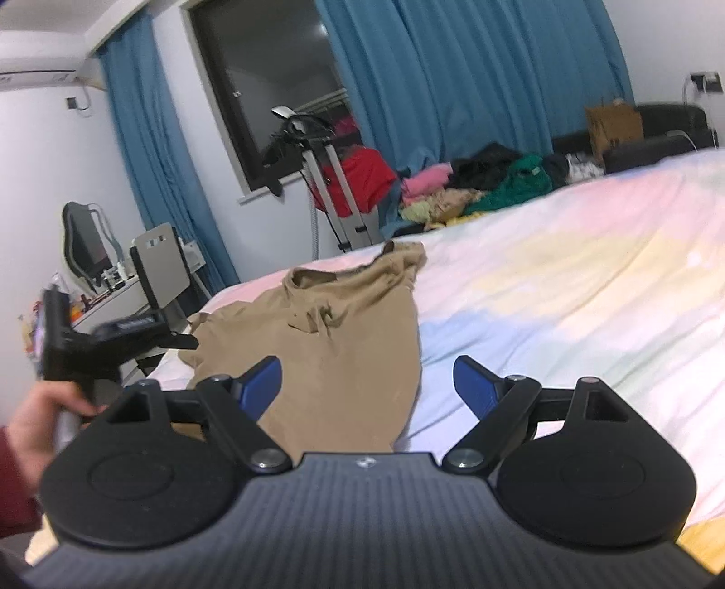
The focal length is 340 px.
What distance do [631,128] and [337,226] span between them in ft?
4.94

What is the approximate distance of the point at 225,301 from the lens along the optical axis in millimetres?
769

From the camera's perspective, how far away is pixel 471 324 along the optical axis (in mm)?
413

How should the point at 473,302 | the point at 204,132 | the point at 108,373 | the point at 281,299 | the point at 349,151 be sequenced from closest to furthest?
the point at 108,373
the point at 473,302
the point at 281,299
the point at 349,151
the point at 204,132

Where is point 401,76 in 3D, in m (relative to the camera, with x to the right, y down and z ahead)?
(0.172, -1.047, 1.467)

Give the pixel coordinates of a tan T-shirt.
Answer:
(344, 335)

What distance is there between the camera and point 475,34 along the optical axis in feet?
4.33

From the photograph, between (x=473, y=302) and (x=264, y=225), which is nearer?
(x=473, y=302)

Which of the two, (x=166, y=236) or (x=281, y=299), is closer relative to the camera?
(x=281, y=299)

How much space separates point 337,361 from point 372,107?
1.50 meters

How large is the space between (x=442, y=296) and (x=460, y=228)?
24.9 centimetres

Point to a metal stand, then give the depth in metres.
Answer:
(319,183), 1.256 metres

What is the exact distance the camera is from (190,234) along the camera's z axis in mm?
1873

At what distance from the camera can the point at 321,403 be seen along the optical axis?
0.36 m

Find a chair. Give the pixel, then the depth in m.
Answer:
(162, 267), 1.380 m

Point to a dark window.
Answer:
(268, 86)

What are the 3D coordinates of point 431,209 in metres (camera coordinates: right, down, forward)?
(0.259, -0.299, 1.326)

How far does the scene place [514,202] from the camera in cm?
118.8

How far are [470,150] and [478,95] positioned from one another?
11.95 inches

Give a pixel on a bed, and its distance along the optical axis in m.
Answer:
(566, 281), 0.407 m

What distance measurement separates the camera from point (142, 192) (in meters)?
1.79

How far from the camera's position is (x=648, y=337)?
0.852ft
